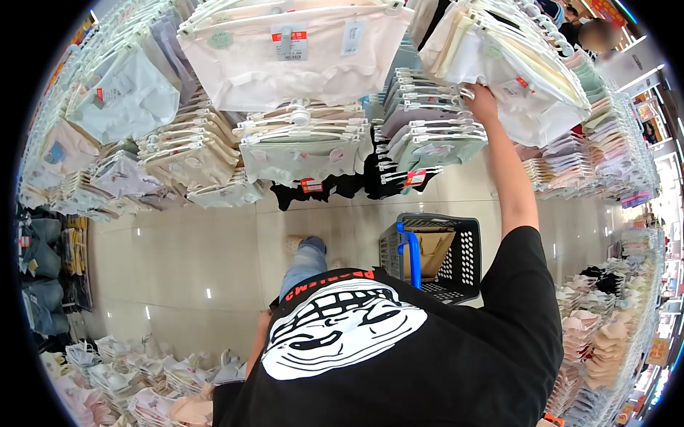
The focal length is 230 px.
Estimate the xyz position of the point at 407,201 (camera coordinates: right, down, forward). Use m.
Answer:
(0.470, -0.087, 1.565)

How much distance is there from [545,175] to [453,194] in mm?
649

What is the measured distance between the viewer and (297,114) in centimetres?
41.7

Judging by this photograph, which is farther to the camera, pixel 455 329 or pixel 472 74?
pixel 472 74

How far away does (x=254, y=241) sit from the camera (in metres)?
1.325

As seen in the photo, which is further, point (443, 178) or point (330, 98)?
point (443, 178)

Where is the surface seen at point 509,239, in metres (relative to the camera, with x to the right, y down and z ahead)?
(0.236, 0.033, 0.251)

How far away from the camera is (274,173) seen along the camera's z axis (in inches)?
26.16

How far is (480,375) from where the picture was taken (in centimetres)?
12.3

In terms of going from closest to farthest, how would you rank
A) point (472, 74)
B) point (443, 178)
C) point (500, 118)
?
1. point (472, 74)
2. point (500, 118)
3. point (443, 178)

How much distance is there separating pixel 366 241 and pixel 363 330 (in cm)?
115.4

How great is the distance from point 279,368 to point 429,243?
995 mm

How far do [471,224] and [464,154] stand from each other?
0.462 m

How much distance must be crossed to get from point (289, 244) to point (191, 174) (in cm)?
76.8

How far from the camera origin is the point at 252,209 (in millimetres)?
1356

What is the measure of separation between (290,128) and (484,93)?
0.437 metres

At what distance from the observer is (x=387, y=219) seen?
1.445 m

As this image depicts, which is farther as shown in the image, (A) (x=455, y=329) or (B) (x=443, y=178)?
(B) (x=443, y=178)

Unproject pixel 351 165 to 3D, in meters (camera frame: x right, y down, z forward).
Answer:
(0.028, -0.140, 0.652)

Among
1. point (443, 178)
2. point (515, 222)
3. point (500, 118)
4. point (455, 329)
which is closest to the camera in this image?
point (455, 329)

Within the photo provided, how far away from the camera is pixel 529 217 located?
0.802 ft

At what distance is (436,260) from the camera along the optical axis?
1.147 meters

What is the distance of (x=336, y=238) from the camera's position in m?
1.365
